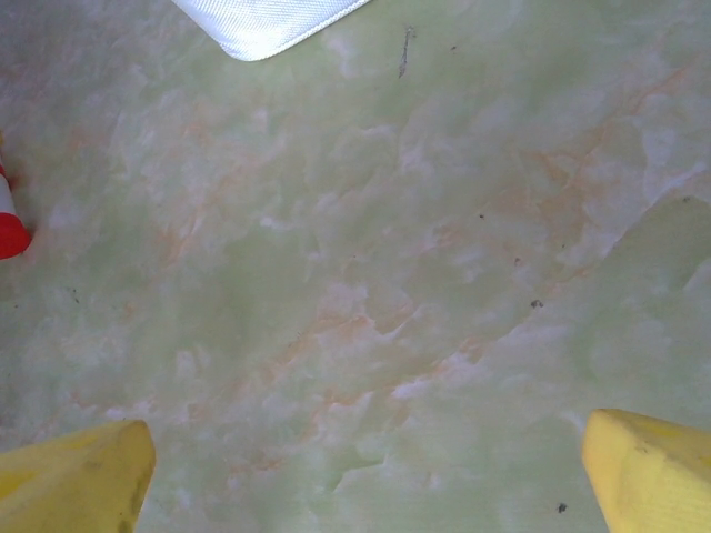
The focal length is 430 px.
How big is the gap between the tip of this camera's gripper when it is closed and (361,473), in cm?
10.1

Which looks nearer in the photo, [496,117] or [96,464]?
[96,464]

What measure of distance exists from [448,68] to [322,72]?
68 millimetres

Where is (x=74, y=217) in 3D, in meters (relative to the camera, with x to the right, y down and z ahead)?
(-0.195, -0.034, 0.294)

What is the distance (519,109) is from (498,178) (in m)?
0.031

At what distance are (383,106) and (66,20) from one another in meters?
0.306

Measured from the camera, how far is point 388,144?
8.00 inches

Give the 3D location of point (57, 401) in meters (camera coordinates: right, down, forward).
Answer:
(-0.189, 0.084, 0.268)

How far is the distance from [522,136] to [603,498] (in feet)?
0.450

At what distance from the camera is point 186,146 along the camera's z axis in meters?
0.260

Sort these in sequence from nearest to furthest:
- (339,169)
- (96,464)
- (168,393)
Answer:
(96,464), (339,169), (168,393)

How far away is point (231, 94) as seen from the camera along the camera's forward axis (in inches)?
9.90

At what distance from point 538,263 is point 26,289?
0.333 m

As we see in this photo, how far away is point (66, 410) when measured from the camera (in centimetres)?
26.3

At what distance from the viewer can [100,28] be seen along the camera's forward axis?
321 millimetres

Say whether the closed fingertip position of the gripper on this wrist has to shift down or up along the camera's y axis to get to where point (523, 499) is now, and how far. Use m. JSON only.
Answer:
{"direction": "down", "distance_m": 0.047}

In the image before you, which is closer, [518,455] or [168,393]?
[518,455]

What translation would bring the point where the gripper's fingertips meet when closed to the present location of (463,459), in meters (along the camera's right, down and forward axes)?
(0.039, 0.037, 0.073)

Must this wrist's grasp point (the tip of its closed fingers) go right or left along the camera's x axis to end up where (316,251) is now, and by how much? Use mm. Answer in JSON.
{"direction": "left", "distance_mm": 22}

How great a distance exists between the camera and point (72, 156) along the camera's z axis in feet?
1.008

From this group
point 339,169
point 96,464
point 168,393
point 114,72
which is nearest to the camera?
point 96,464

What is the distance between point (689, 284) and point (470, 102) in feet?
0.361

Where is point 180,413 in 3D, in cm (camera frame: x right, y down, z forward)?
(-9.4, 7.7, 22.6)

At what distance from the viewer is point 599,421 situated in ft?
0.285

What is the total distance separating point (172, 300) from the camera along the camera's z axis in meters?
0.243

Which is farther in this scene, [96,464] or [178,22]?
[178,22]

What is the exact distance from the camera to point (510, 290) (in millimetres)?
169
